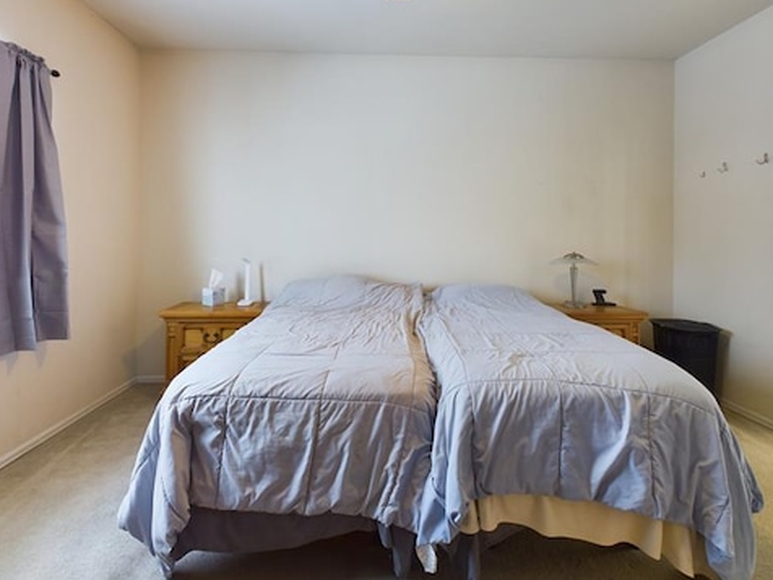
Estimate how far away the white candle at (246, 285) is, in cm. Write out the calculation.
Opposite edges: (245, 258), (245, 306)
Actual span: about 36.8 cm
Span in the image = 306 - 258 = 48 px
Focal length: about 400 px
Depth = focal length * actual span / span in the image = 400 * 36.8 / 48 = 306.7 cm
